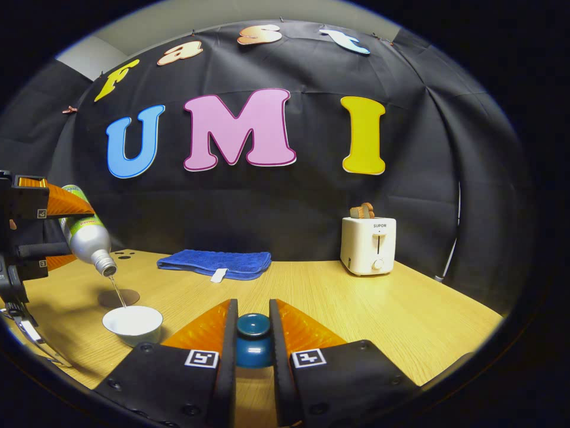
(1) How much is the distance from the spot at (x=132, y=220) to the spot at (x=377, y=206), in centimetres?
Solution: around 94.9 centimetres
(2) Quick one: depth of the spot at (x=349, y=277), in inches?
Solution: around 18.0 inches
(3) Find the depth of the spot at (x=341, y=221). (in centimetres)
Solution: around 61.6 centimetres
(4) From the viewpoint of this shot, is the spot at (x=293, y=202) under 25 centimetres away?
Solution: no
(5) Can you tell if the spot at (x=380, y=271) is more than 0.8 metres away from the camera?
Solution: no
